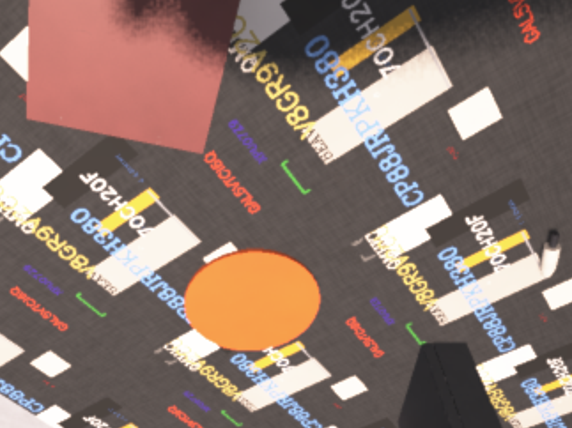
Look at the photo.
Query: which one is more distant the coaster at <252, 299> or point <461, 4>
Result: The coaster at <252, 299>
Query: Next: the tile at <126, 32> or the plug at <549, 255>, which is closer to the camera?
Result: The tile
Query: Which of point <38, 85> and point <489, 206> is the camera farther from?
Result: Point <489, 206>
